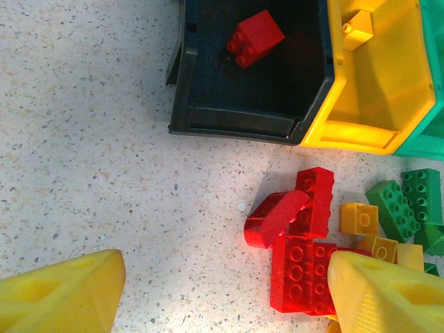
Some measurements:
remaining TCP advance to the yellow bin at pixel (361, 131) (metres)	0.183
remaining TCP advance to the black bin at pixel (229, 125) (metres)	0.144
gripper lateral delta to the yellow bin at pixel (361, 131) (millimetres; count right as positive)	131
